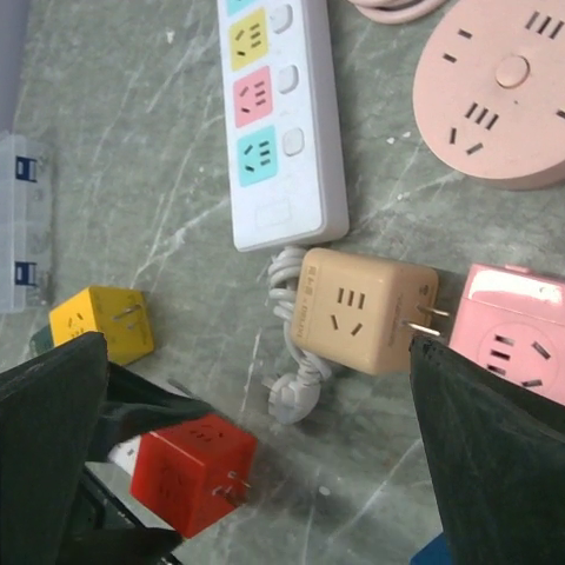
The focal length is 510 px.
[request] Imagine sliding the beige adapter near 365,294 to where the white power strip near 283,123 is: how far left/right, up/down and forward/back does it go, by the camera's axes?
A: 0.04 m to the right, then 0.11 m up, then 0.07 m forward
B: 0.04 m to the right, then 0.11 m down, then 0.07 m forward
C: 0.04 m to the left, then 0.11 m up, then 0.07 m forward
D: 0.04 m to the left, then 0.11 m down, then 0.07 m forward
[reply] C
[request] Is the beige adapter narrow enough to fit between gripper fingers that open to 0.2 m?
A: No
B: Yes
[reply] B
